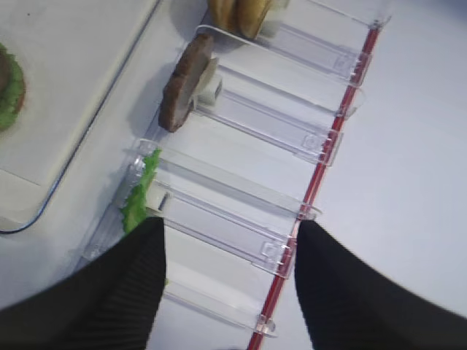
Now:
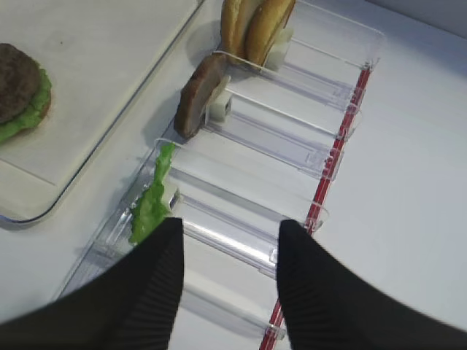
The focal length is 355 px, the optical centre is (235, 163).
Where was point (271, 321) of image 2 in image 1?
[262, 312]
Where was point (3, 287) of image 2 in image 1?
[5, 290]
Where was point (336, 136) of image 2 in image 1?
[336, 114]
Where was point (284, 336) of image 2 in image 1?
[276, 328]
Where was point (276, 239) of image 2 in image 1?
[269, 231]
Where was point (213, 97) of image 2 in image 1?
[201, 84]
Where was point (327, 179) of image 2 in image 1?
[324, 164]
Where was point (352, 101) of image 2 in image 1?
[355, 71]
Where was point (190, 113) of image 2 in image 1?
[172, 113]
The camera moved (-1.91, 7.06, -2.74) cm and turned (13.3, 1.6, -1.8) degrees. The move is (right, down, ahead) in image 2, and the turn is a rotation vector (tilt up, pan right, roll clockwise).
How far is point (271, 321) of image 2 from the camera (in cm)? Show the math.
Same point in image 1: (262, 312)
Lens distortion: small
Corrected for the turn = (262, 312) rotated by (-13.3, -1.6, 1.8) degrees = (248, 422)
Parallax in y = 422 − 321 = 101 px
Pixels from centre = 422 − 163 = 259 px
Depth = (focal length × move down − pixels from centre × move ahead) / parallax = (355 × 7.06 − 259 × (-2.74)) / 101 = (2506.3 − (-709.66)) / 101 = 3215.96 / 101 = 31.8 cm
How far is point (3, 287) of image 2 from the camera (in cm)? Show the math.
Same point in image 1: (5, 290)
Lens distortion: small
Corrected for the turn = (5, 290) rotated by (-13.3, -1.6, 1.8) degrees = (-44, 388)
Parallax in y = 388 − 287 = 101 px
Pixels from centre = 388 − 163 = 225 px
Depth = (focal length × move down − pixels from centre × move ahead) / parallax = (355 × 7.06 − 225 × (-2.74)) / 101 = (2506.3 − (-616.5)) / 101 = 3122.8 / 101 = 30.9 cm
